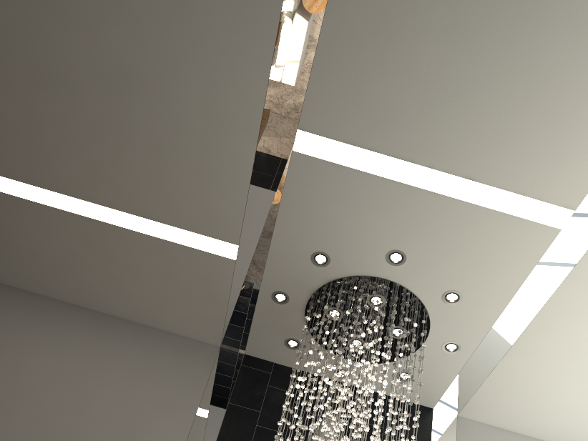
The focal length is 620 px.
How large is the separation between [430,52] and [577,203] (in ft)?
5.64

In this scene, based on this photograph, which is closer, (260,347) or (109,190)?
(109,190)

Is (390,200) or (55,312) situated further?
(55,312)

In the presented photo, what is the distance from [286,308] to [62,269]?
2542 millimetres

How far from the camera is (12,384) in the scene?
20.3ft

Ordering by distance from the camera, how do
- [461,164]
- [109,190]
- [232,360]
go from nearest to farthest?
[461,164]
[109,190]
[232,360]

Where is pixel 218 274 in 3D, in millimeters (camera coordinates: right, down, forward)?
(-781, 555, 6413)

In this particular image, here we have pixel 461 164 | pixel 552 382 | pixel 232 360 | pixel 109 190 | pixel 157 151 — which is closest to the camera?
pixel 461 164

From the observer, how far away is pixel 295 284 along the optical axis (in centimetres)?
629

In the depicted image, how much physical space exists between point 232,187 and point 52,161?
172 cm

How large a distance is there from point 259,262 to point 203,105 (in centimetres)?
165

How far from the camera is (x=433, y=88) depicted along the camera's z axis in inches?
191

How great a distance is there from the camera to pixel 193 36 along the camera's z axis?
4.97 metres

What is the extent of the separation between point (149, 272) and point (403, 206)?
9.19 ft

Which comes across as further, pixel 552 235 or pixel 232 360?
pixel 232 360

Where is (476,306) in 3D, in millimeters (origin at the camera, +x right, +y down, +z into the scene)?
(1769, 823, 5995)

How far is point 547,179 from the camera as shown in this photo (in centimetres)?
509

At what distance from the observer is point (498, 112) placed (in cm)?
486

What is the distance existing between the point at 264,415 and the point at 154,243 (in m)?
2.19

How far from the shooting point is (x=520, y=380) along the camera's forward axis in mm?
6498

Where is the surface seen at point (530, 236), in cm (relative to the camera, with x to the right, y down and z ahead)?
(201, 15, 542)

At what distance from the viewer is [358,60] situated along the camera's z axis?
484cm

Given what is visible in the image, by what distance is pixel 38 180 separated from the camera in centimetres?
611
